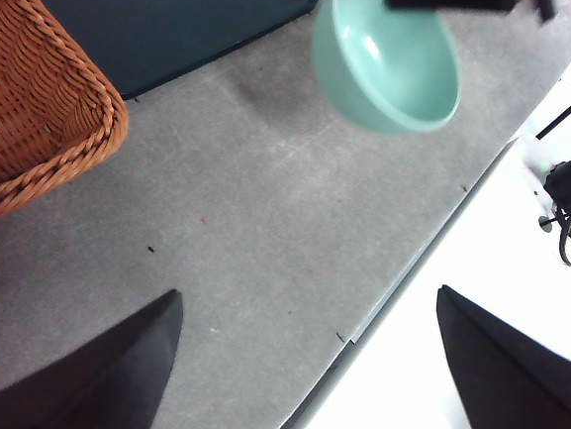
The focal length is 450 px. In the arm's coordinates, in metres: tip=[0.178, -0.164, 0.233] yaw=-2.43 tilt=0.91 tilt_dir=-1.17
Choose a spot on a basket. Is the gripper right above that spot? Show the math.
Basket: pixel (37, 102)
Spot straight below the gripper: (197, 379)
Gap right in the picture: about -0.131 m
Gap up in the picture: about 0.167 m
Picture right, in the arm's axes = (cos(yaw), sin(yaw)) = (cos(-2.43), sin(-2.43)) = (-0.757, -0.653)
Picture up, in the arm's axes = (-sin(yaw), cos(yaw)) = (0.653, -0.757)
Move = gap right * picture right + gap up * picture up = -0.131 * (-0.757, -0.653) + 0.167 * (0.653, -0.757) = (0.208, -0.041) m
Target = tip + move = (0.178, -0.164) + (0.208, -0.041) = (0.386, -0.205) m
Length of the move = sqrt(0.208^2 + (-0.041)^2) = 0.212 m
Lined up (within 0.02 m)? 0.212 >= 0.02, so no
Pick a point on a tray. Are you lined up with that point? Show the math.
Tray: pixel (156, 13)
Spot straight below the gripper: (197, 379)
Gap right in the picture: about -0.071 m
Gap up in the picture: about 0.290 m
Picture right, in the arm's axes = (cos(yaw), sin(yaw)) = (cos(-2.43), sin(-2.43)) = (-0.757, -0.653)
Picture up, in the arm's axes = (-sin(yaw), cos(yaw)) = (0.653, -0.757)
Move = gap right * picture right + gap up * picture up = -0.071 * (-0.757, -0.653) + 0.290 * (0.653, -0.757) = (0.243, -0.173) m
Target = tip + move = (0.178, -0.164) + (0.243, -0.173) = (0.421, -0.337) m
Length of the move = sqrt(0.243^2 + (-0.173)^2) = 0.298 m
Lined up (within 0.02 m)? 0.298 >= 0.02, so no
